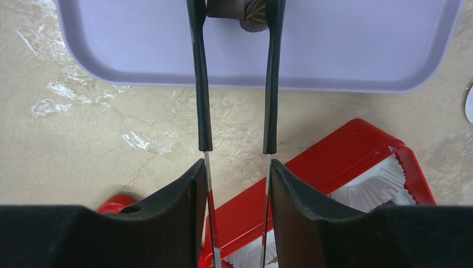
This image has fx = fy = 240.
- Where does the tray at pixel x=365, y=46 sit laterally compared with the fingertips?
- 4.3 inches right.
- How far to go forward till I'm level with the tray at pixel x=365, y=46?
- 4.3 inches more.
